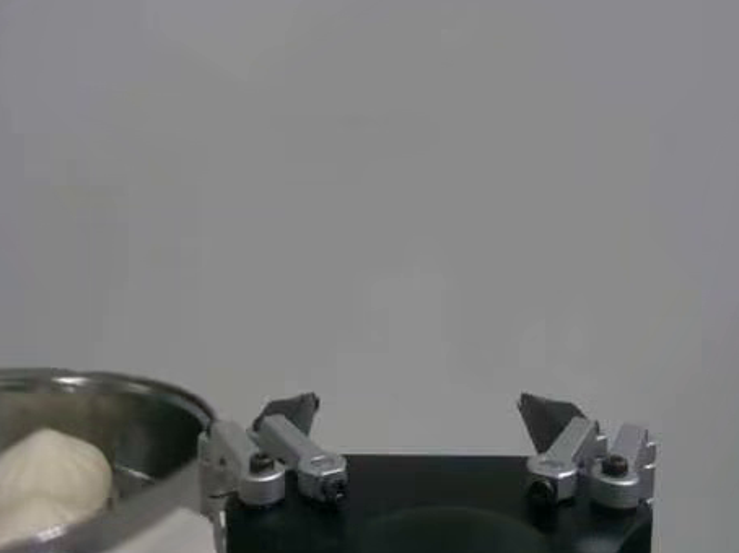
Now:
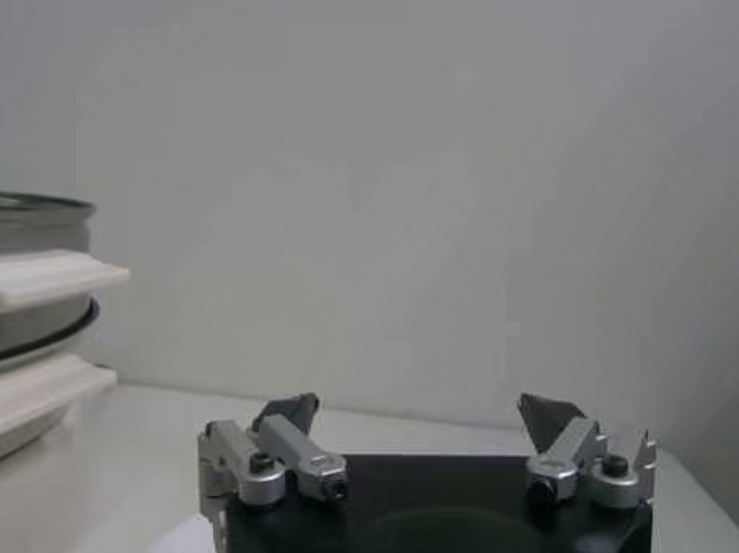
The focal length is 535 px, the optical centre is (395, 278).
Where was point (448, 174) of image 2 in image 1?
[628, 351]
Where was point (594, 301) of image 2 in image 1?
out of view
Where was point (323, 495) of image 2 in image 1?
on the gripper
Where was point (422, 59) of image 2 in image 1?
[595, 219]
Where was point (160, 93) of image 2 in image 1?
[308, 253]
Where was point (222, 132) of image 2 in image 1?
[368, 294]
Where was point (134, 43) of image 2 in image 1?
[286, 203]
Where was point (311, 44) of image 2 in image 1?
[467, 203]
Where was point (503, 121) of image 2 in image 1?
[700, 291]
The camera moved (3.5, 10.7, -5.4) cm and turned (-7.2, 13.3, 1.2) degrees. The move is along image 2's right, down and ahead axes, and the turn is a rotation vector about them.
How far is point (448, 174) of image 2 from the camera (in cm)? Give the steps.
Same point in image 1: (628, 351)
Lens distortion: small
Without the rotation = (628, 351) rotated by (7.2, -13.3, -1.2) degrees = (491, 277)
Disparity in y = 277 - 174 = 103 px
Pixels from centre = 277 - 278 = -1 px
Depth = (focal length * move down - pixels from centre * move ahead) / disparity = (535 * 10.7 - (-1) * (-5.4)) / 103 = (5724.5 - 5.4) / 103 = 5719.1 / 103 = 55.5 cm
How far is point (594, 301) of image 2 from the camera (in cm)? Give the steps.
Same point in image 1: out of view, so can't triangulate
Depth by eye ~ 56.0 cm
